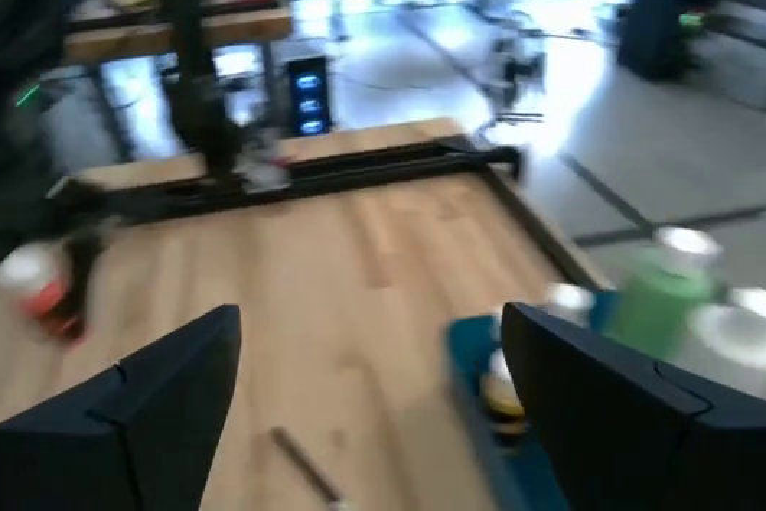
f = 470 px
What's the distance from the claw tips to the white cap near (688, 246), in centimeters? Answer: approx. 29.5 cm
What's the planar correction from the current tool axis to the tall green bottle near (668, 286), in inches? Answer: 8.4 in right and 3.1 in down
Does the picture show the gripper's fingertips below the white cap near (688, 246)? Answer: yes
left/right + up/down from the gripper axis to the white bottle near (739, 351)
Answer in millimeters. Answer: 224 mm right and 96 mm down
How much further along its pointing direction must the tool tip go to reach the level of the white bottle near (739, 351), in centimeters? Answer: approx. 13.7 cm
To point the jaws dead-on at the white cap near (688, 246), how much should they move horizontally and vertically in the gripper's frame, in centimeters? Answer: 22.0 cm right and 5.1 cm down
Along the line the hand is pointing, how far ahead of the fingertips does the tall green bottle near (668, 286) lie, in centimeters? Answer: approx. 18.9 cm
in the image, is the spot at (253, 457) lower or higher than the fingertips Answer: lower
